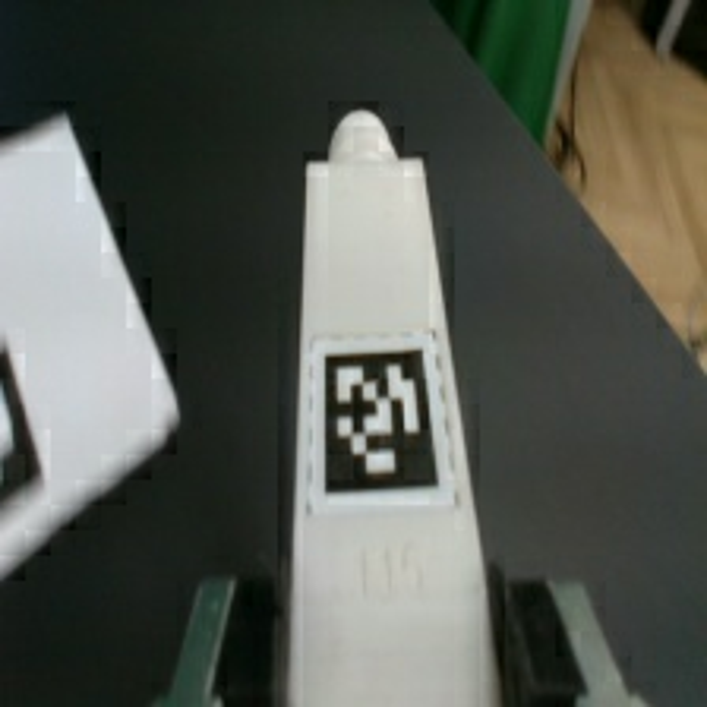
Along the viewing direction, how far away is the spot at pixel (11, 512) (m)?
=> Approx. 0.183 m
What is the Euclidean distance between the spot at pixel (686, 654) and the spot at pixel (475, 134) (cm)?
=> Approx. 18.2 cm
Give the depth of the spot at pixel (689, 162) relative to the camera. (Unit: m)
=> Approx. 1.242 m
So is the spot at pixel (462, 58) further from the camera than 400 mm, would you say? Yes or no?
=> No
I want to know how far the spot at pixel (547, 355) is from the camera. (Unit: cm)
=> Approx. 24.8 cm
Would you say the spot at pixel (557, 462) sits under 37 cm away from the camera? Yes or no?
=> Yes
